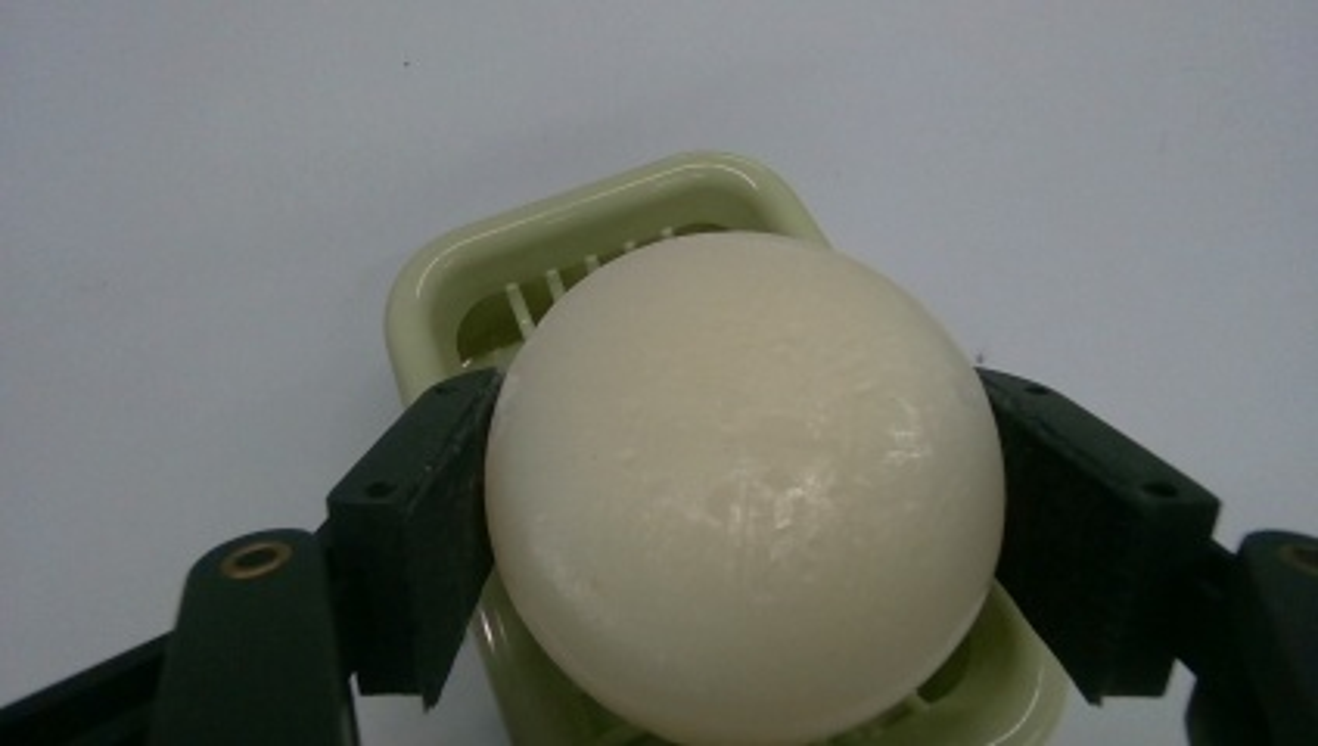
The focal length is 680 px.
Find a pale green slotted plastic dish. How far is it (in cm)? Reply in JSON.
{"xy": [477, 287], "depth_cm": 13.4}
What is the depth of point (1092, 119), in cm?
18.9
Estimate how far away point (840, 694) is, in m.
0.068
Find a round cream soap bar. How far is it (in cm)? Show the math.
Pixel: (744, 461)
Opposite edges: (486, 489), (1002, 489)
Span in the image = 1002 − 486 = 516 px
Real span ≈ 6.0 cm
Depth = focal length × real span / span in the image = 680 × 6.0 / 516 = 7.9 cm
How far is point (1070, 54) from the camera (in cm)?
19.9
